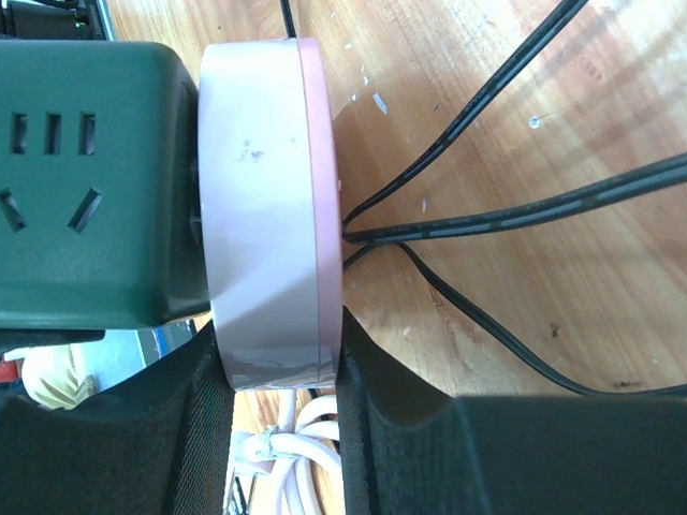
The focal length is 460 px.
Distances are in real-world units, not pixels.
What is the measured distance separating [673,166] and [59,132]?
119 millimetres

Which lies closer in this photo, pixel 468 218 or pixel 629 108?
pixel 629 108

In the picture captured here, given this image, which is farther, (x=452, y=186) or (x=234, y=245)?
(x=452, y=186)

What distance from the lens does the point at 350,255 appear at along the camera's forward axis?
0.175m

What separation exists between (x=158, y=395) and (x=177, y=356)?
0.023 metres

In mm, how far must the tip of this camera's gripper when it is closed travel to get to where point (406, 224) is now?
47

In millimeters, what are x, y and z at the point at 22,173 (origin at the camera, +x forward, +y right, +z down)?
(79, -58, -15)

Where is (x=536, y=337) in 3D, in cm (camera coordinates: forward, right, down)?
(12.3, 5.0, 2.1)

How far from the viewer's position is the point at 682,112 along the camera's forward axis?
94 mm

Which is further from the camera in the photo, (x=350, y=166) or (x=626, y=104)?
(x=350, y=166)

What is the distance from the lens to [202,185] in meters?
0.089

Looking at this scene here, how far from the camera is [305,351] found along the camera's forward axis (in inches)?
4.06

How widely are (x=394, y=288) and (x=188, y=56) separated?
0.640 ft

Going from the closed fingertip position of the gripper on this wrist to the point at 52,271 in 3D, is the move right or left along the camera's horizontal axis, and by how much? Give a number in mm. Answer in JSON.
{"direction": "left", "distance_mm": 34}

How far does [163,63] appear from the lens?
0.273 ft

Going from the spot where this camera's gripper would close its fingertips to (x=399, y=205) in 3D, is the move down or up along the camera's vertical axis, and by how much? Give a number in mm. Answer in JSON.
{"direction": "up", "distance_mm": 36}

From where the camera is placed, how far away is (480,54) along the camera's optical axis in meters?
0.125

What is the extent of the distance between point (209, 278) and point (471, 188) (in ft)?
0.256

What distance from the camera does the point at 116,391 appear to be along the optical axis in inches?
3.07

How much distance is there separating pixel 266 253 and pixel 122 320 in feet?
0.097

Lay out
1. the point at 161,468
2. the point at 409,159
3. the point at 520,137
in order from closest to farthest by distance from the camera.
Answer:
the point at 161,468, the point at 520,137, the point at 409,159

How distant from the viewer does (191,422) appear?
7.5cm

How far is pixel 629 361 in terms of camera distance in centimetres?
10.7

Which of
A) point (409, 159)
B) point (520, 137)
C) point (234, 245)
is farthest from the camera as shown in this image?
point (409, 159)

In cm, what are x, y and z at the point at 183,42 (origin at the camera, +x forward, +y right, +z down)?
(26.5, -9.5, -12.8)

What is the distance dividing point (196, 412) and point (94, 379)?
2.094ft

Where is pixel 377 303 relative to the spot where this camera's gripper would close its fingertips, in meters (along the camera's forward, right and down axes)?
(0.019, 0.029, -0.002)
